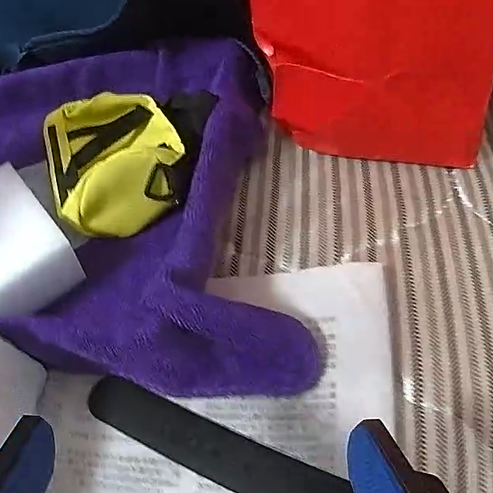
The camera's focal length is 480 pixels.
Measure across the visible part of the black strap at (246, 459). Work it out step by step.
True size ≈ 2.1 cm
Edges: (230, 490), (256, 441)
Apparent size = √((256 − 230)² + (490 − 441)²) = 55 px
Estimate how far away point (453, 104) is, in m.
0.19
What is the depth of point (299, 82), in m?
0.21
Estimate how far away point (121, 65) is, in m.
0.29
